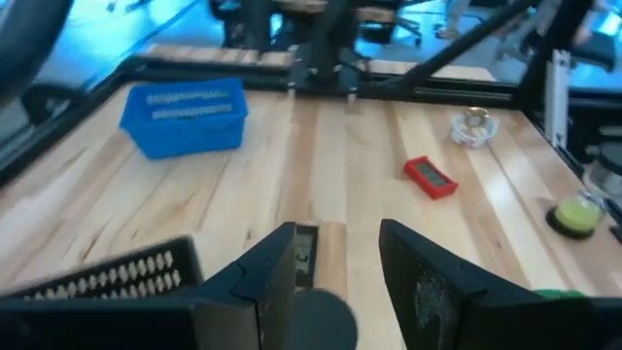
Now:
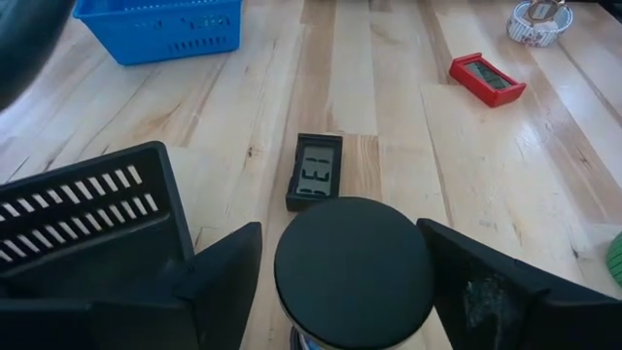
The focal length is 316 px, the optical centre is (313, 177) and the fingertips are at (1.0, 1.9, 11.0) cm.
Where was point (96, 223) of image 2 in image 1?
[137, 293]
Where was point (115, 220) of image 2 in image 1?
[149, 291]
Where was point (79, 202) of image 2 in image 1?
[127, 279]
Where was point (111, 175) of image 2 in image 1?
[153, 260]
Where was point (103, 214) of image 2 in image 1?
[142, 287]
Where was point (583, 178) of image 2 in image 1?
[496, 259]
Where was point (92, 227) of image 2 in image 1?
[135, 296]
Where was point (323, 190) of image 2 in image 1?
[303, 268]
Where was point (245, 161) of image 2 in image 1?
[245, 243]
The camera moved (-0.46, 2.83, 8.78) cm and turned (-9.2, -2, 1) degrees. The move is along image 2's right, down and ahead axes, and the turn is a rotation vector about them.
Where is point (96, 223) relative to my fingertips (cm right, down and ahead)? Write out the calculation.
Same point in image 1: (137, 293)
Lens distortion: small
With the camera's turn undone = (137, 293) rotated by (9.2, 2, -1) degrees = (160, 239)
Disparity in x = 160 - 96 = 64 px
Pixels from centre = 160 - 313 = -153 px
Depth = (focal length * move right - pixels from centre * move ahead) / disparity = (316 * (-0.46) - (-153) * 8.78) / 64 = (-145.36 - (-1343.34)) / 64 = 1197.98 / 64 = 18.7 cm
Right of the camera = (x - centre x) * depth / focal length = (96 - 313) * 18.7 / 316 = -12.8 cm
Down from the camera = (y - centre y) * depth / focal length = (223 - 177) * 18.7 / 316 = 2.7 cm
Offset = (right, down, depth) - fingertips = (-12.8, 2.7, 18.7) - (1.0, 1.9, 11.0) = (-13.8, 0.8, 7.7) cm
Between the fingers? no
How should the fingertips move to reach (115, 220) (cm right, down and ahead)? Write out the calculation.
Same point in image 1: (149, 291)
Lens distortion: small
With the camera's turn undone = (149, 291) rotated by (9.2, 2, -1) degrees = (171, 237)
Disparity in x = 171 - 115 = 56 px
Pixels from centre = 171 - 313 = -142 px
Depth = (focal length * move right - pixels from centre * move ahead) / disparity = (316 * (-0.46) - (-142) * 8.78) / 56 = (-145.36 - (-1246.76)) / 56 = 1101.4 / 56 = 19.7 cm
Right of the camera = (x - centre x) * depth / focal length = (115 - 313) * 19.7 / 316 = -12.3 cm
Down from the camera = (y - centre y) * depth / focal length = (220 - 177) * 19.7 / 316 = 2.7 cm
Offset = (right, down, depth) - fingertips = (-12.3, 2.7, 19.7) - (1.0, 1.9, 11.0) = (-13.3, 0.8, 8.7) cm
Between the fingers? no
